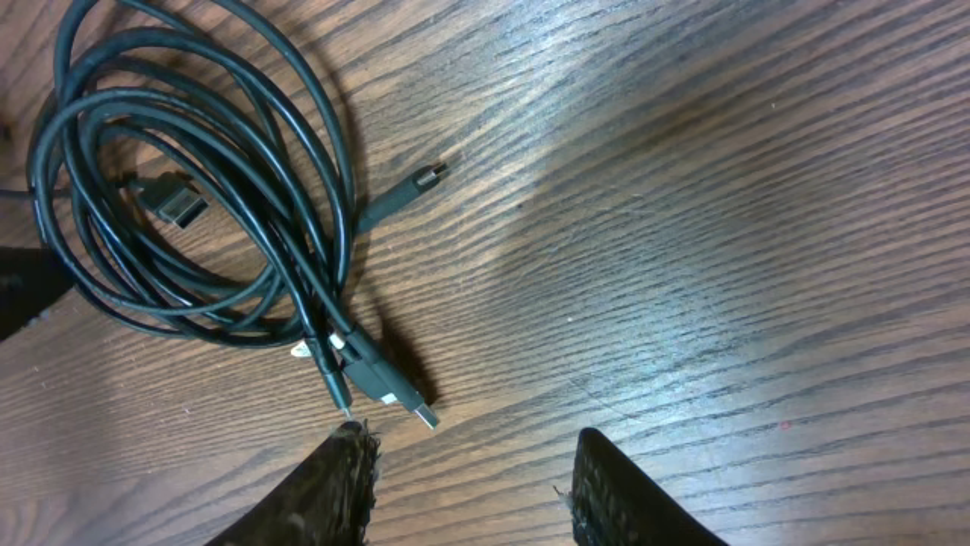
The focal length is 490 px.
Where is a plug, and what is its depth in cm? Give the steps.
Pixel: (170, 197)
Endpoints: (149, 179), (191, 221)
Apparent size = √((191 − 149)² + (221 − 179)²) = 59 px
Real size ≈ 2.2 cm
Distance = focal length × real size / apparent size = 490 × 2.2 / 59 = 18.3 cm
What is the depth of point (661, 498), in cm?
6.7
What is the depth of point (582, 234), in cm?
14.5
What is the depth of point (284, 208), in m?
0.156
